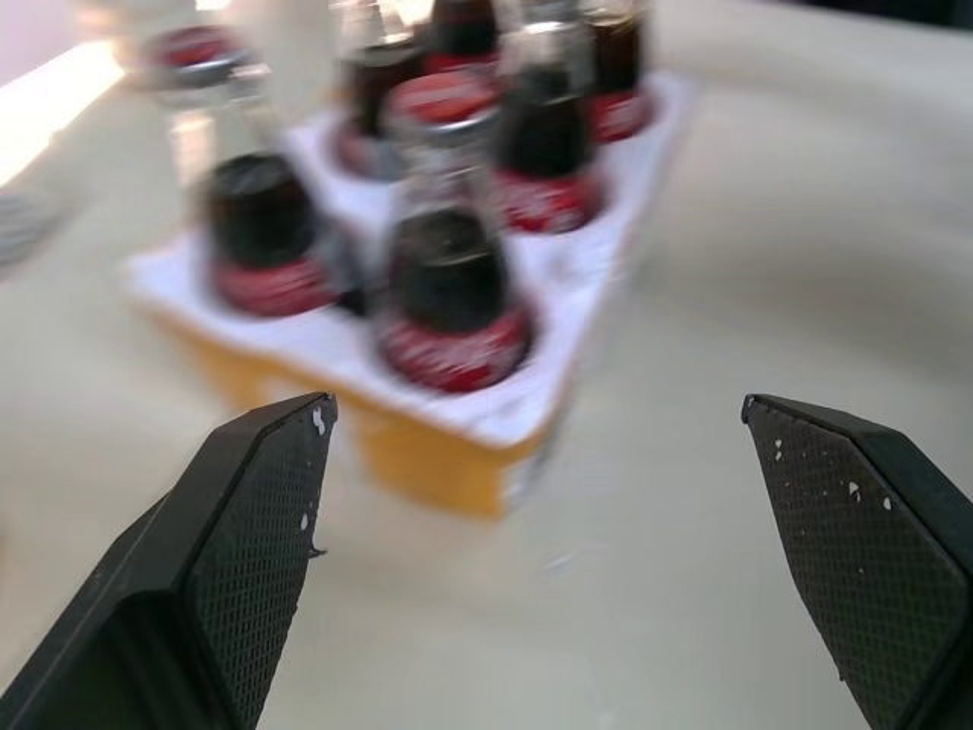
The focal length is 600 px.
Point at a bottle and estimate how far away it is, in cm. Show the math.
Location: (453, 323)
Opposite edges: (454, 72), (454, 391)
Apparent span = 391 - 72 = 319 px
Real span: about 10.2 cm
Depth = focal length * real span / apparent span = 600 * 10.2 / 319 = 19.2 cm
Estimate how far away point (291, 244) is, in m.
0.221
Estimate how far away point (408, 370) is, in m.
0.210
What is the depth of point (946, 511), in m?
0.063
